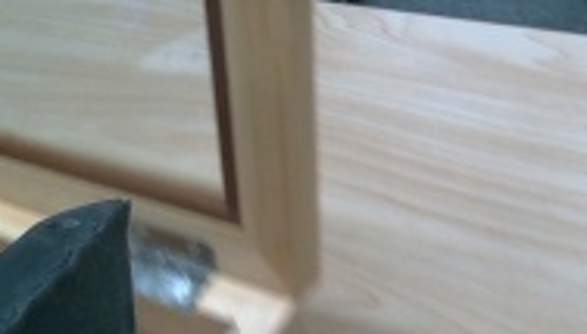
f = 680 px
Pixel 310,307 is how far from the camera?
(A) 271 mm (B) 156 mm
A
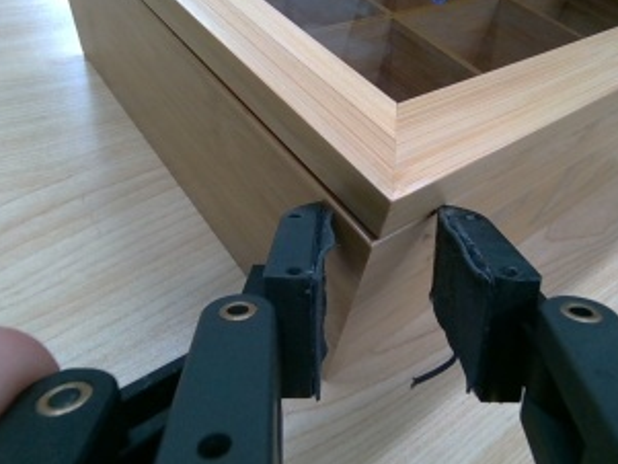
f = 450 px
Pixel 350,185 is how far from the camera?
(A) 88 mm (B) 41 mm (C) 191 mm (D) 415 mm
A
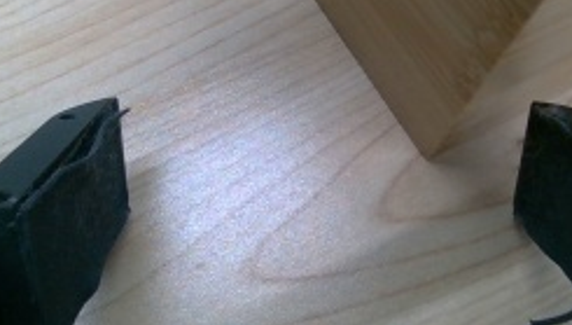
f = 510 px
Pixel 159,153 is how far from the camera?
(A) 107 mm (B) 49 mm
A
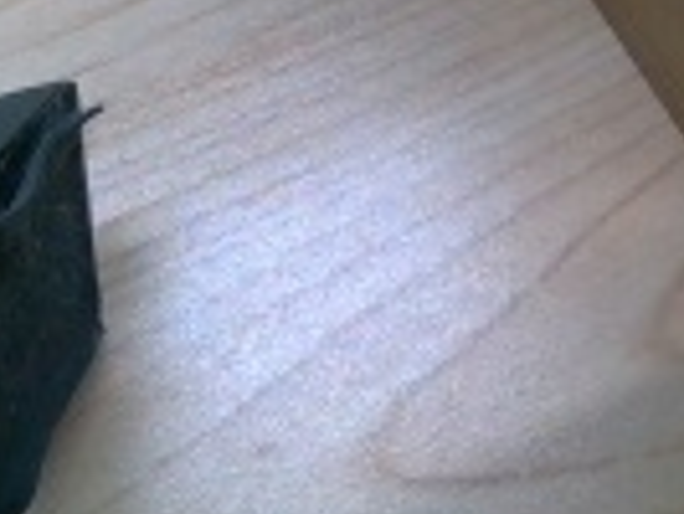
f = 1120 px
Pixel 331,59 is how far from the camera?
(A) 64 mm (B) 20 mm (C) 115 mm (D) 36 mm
C
